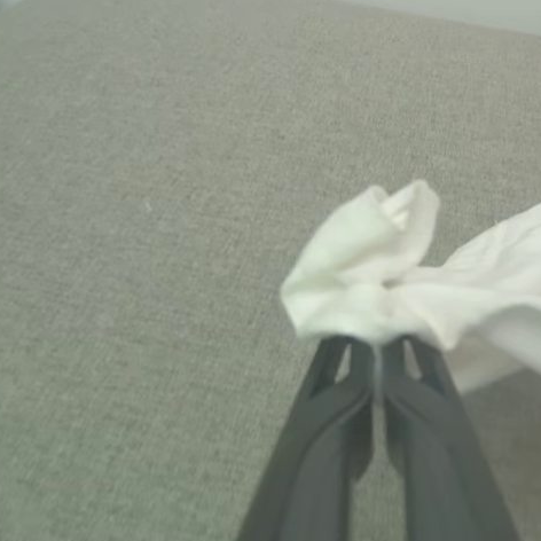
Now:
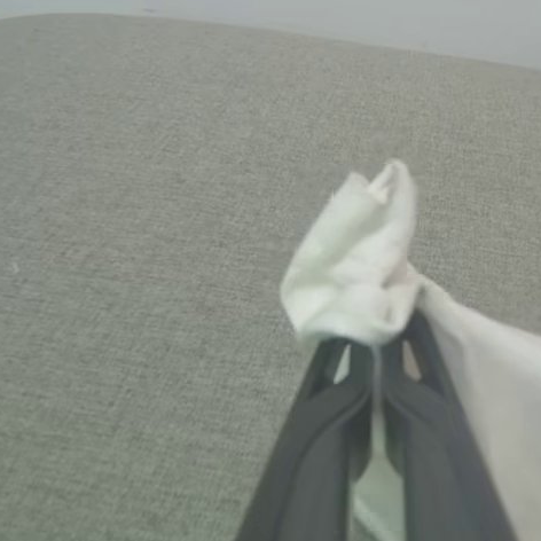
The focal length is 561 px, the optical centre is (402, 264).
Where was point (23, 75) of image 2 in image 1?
[118, 34]
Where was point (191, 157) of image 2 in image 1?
[287, 116]
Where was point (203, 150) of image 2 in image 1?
[297, 110]
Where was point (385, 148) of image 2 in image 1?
[460, 114]
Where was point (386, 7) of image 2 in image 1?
out of view
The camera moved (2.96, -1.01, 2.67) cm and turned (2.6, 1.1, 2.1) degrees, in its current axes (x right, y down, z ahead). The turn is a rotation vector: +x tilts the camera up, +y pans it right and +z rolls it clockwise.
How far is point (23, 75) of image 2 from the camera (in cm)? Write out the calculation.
Same point in image 1: (118, 34)
Lens distortion: too large to triangulate
Estimated depth ~ 30.1 cm
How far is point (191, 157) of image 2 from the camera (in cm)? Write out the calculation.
Same point in image 1: (287, 116)
Lens distortion: small
With the camera's turn undone = (287, 116) rotated by (-2.6, -1.1, -2.1) degrees = (272, 147)
Parallax in x = 272 - 191 = 81 px
Pixels from centre = 272 - 402 = -130 px
Depth = (focal length * move right - pixels from centre * move ahead) / parallax = (561 * 2.96 - (-130) * 2.67) / 81 = (1660.56 - (-347.1)) / 81 = 2007.66 / 81 = 24.8 cm
